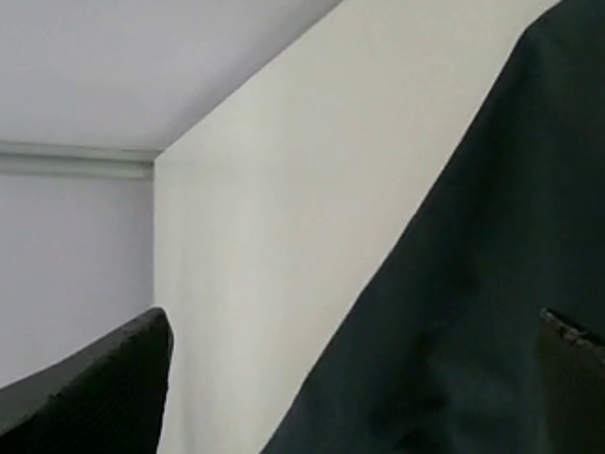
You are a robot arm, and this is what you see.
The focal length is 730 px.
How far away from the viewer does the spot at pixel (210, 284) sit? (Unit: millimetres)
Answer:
About 600mm.
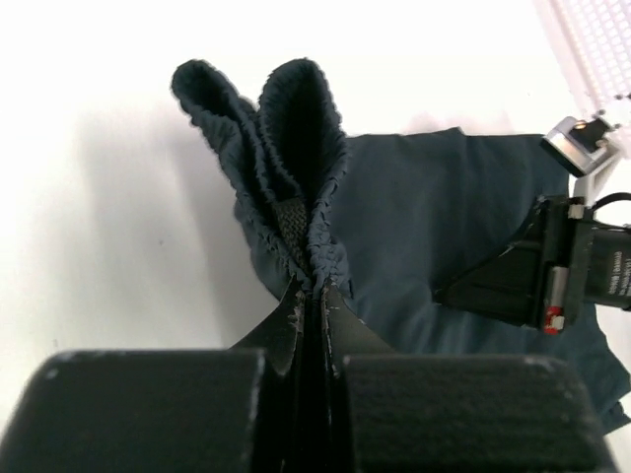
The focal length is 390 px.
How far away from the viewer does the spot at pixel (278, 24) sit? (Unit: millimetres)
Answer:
About 323mm.
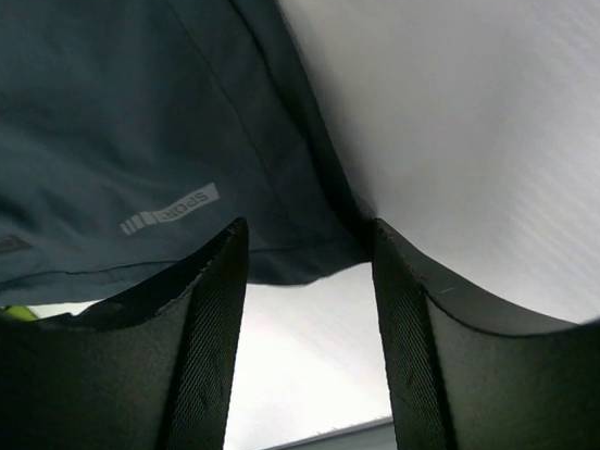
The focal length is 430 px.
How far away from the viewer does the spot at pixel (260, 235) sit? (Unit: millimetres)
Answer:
About 180mm.
